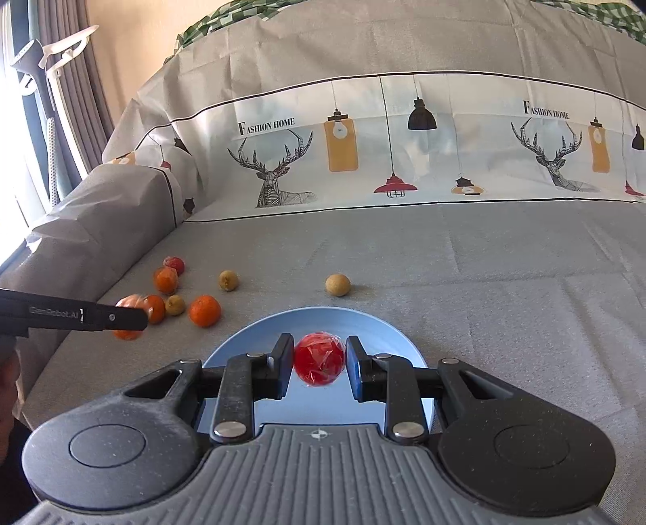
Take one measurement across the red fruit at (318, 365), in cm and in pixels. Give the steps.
Actual span ≈ 2.4 cm
Opposite edges: (318, 332), (318, 385)
Span in the image = 385 - 332 = 53 px
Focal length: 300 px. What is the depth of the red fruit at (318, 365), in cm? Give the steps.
Distance from the camera = focal length · actual span / span in the image = 300 · 2.4 / 53 = 13.6 cm
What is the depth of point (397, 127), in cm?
53.6
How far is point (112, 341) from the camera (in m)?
0.33
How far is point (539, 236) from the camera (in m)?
0.36
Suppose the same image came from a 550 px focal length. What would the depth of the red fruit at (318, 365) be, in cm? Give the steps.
Distance from the camera = focal length · actual span / span in the image = 550 · 2.4 / 53 = 24.9 cm
